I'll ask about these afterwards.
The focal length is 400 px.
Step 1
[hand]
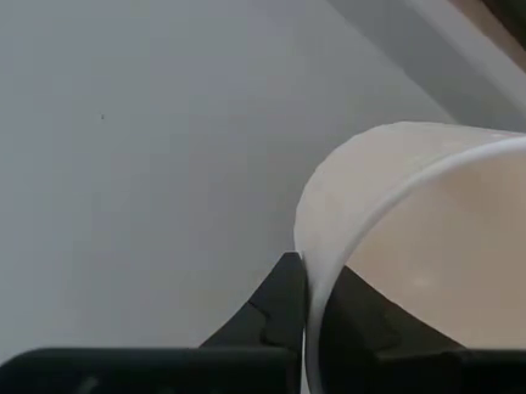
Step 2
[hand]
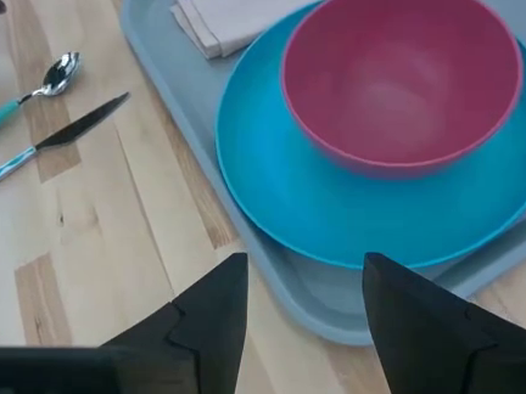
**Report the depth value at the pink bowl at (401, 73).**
Maybe 322 mm.

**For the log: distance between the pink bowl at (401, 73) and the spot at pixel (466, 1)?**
It comes to 67 mm.

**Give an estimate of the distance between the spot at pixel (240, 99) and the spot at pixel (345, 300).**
Best guess: 191 mm.

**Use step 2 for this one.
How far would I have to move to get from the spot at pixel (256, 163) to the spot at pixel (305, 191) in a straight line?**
Estimated: 48 mm.

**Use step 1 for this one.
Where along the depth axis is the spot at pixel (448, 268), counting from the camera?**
Close to 146 mm.

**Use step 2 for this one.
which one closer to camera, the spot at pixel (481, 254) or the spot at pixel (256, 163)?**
Going with the spot at pixel (481, 254).

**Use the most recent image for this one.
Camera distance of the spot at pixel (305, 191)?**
Around 323 mm.

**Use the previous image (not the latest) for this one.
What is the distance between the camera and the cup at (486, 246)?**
Approximately 139 mm.

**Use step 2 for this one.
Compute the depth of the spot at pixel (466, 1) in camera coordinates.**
About 272 mm.

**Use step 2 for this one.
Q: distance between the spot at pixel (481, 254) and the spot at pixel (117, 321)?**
About 285 mm.

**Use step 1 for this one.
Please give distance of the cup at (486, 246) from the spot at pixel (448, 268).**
Roughly 16 mm.

